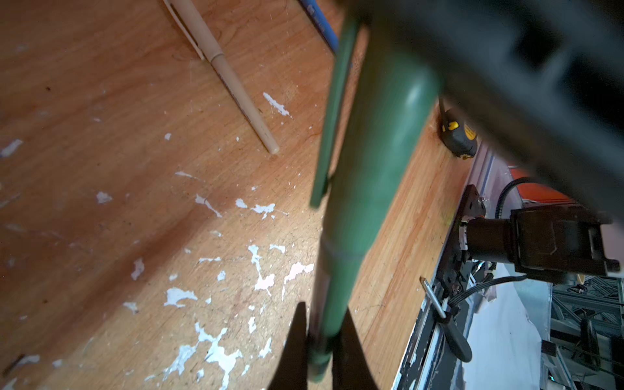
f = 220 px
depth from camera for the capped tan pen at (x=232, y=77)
17.3 centimetres
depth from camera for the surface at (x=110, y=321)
12.6 centimetres
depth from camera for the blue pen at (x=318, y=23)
23.6 centimetres
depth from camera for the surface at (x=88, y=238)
12.5 centimetres
